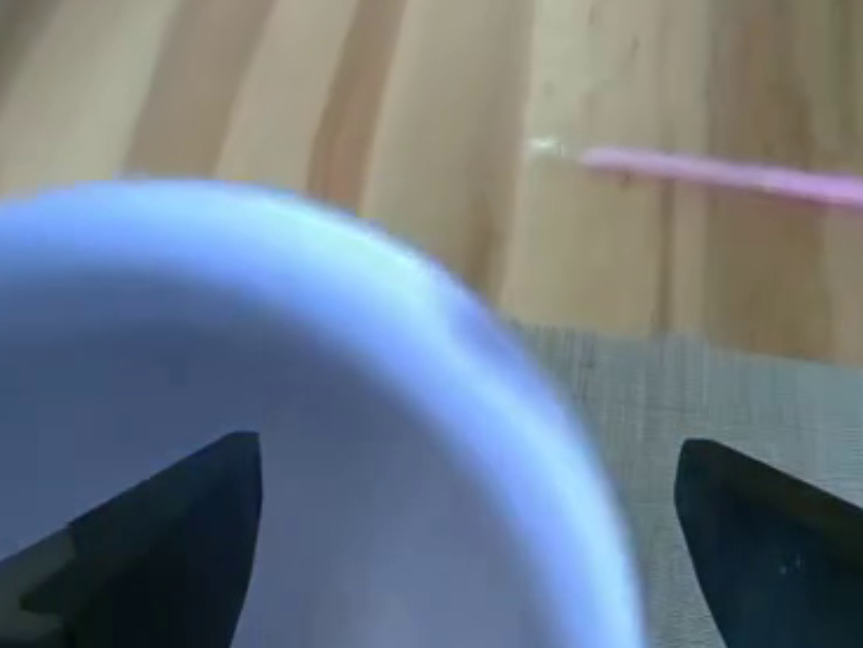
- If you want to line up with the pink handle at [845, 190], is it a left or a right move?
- right
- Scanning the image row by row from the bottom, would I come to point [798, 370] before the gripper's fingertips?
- no
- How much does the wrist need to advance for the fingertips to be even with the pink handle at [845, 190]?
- 12.6 centimeters
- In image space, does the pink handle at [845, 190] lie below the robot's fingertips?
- no
